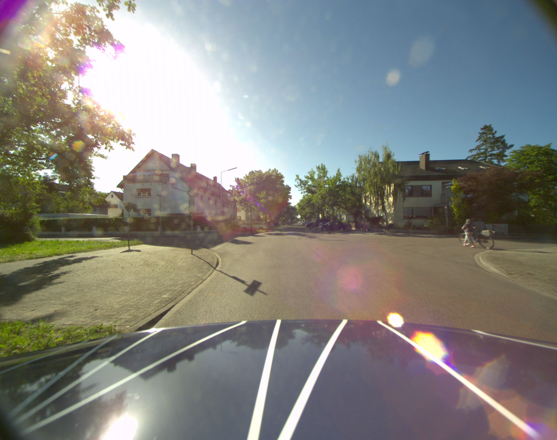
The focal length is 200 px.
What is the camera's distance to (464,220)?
18.5 meters

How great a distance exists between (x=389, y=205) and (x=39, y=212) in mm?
34001

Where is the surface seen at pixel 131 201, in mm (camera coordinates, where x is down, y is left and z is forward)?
(-2832, 20053, 26519)

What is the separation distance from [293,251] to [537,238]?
73.3 ft

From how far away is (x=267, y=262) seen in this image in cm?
763

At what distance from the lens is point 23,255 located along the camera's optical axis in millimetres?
8502

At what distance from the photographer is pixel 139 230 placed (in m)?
23.3

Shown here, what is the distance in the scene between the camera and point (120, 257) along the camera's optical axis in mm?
8786

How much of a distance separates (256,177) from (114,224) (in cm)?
2399

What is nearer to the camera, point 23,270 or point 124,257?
point 23,270

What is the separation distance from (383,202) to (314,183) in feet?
40.9

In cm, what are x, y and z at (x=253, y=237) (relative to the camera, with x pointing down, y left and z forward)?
(141, 245, 1844)

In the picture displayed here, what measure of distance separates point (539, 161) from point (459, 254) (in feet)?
119

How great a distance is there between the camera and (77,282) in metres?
5.15

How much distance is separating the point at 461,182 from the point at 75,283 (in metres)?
29.0

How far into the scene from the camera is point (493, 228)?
706 inches

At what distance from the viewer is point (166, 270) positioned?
6461 millimetres

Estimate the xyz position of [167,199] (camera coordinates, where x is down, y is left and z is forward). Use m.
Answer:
(-3.10, 15.74, 27.35)

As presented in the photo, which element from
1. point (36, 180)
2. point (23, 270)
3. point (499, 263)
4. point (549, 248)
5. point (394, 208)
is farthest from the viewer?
point (394, 208)

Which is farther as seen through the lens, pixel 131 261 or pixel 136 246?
pixel 136 246

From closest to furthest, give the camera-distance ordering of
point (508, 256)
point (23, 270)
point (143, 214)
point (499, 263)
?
point (23, 270) < point (499, 263) < point (508, 256) < point (143, 214)

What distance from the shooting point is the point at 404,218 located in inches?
974

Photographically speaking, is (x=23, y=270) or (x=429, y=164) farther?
(x=429, y=164)
